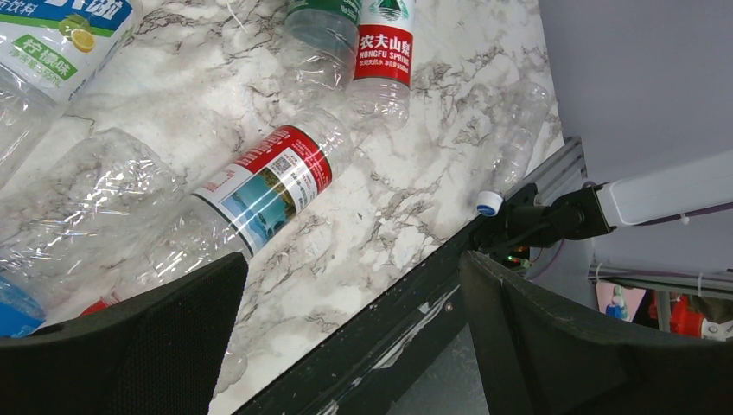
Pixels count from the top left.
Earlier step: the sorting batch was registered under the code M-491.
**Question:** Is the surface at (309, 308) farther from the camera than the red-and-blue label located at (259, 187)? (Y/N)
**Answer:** Y

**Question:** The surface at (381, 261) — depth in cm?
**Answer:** roughly 42.1cm

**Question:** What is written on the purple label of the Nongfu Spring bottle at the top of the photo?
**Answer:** That label is red, not purple; it reads "Nongfu Spring".

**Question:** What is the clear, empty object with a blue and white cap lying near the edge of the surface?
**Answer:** A plastic bottle

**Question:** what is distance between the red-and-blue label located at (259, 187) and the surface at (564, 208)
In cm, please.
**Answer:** roughly 40.1cm

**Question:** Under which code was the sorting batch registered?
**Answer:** The sorting batch was registered under the code M-491.

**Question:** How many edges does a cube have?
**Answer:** Twelve edges

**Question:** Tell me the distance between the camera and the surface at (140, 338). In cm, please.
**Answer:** roughly 8.1cm

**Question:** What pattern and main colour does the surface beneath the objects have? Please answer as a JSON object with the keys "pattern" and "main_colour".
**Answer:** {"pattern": "marble", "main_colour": "white"}

